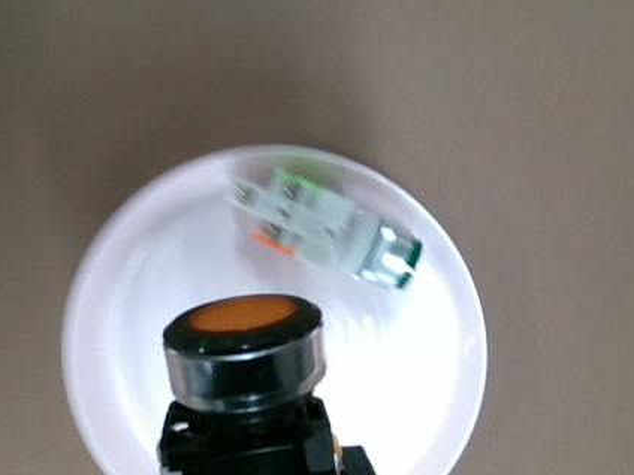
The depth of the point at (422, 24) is 26 cm.
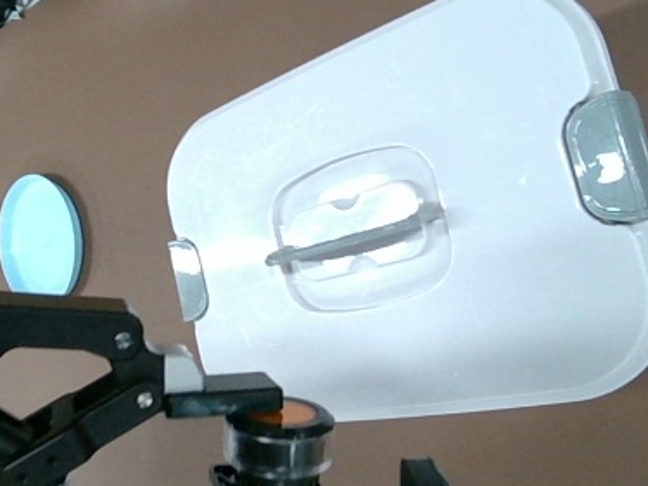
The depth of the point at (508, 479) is 55 cm.
